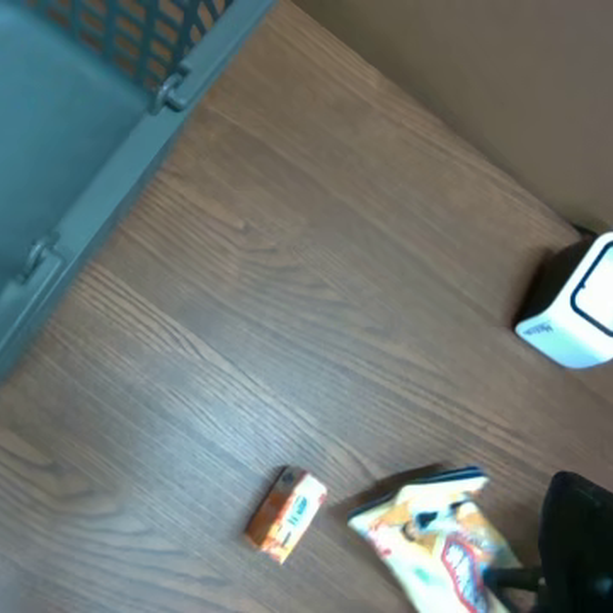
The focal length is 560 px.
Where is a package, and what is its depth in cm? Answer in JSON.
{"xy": [281, 520], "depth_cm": 47.4}
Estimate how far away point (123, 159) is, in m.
0.253
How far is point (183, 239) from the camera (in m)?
0.538
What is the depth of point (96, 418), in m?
0.488
